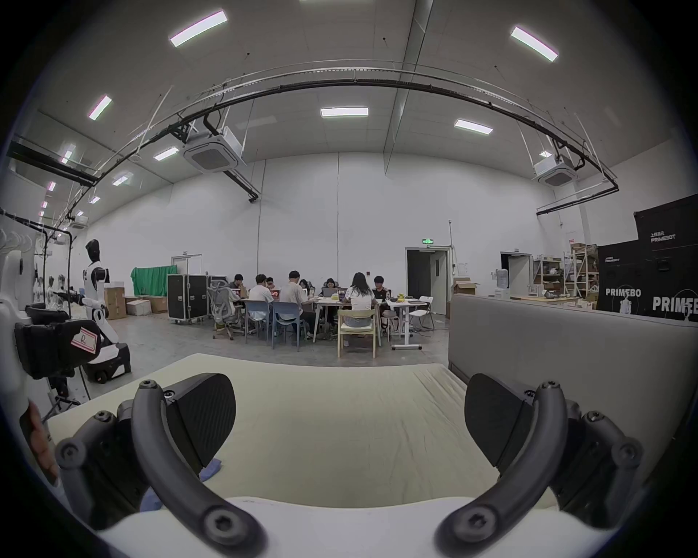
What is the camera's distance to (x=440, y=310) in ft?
21.203

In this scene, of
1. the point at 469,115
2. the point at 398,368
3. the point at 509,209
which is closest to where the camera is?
the point at 398,368

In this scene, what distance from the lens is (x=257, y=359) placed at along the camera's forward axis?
262.5 cm

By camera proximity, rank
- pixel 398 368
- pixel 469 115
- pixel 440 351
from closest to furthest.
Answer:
pixel 398 368 → pixel 440 351 → pixel 469 115

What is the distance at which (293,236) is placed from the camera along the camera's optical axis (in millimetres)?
6093

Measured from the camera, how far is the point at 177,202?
242.09 inches

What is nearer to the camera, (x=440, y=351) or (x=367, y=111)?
(x=440, y=351)

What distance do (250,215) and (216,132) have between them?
399.3cm

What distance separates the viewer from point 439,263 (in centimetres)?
647.0

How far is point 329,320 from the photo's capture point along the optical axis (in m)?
4.630

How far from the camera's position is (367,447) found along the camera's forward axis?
0.582m

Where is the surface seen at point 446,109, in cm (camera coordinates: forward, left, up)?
(375.9, -253.0, 438.3)

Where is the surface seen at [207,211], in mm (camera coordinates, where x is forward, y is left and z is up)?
(6146, 5156, 2473)

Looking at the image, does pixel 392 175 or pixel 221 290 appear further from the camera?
pixel 392 175

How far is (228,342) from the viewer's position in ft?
10.602

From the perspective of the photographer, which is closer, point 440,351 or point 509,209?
point 440,351

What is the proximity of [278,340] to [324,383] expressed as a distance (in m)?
2.831

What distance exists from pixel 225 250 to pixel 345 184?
451.3cm

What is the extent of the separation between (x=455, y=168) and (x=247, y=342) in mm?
8132

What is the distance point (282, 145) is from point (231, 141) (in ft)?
11.288

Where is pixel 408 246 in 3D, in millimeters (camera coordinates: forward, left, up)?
(6064, -1801, 1001)

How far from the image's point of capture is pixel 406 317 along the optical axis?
10.045 ft

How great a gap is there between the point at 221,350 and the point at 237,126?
568.3 cm
